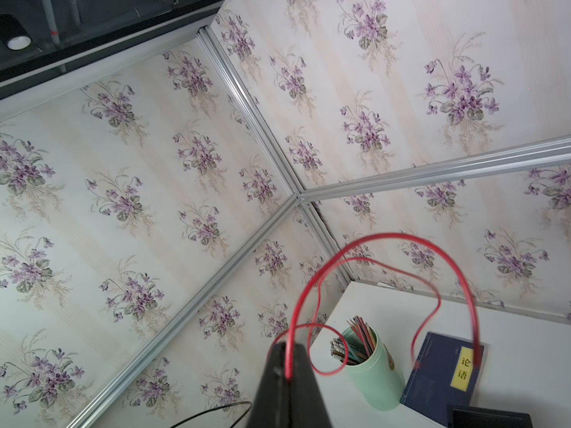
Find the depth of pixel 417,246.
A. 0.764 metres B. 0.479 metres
A
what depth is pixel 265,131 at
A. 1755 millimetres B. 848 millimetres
B
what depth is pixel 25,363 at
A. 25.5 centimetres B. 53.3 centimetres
B
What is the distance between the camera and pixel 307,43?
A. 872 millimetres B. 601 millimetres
B
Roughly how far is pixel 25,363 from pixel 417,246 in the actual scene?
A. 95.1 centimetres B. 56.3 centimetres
A
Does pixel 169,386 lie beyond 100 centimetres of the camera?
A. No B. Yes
A
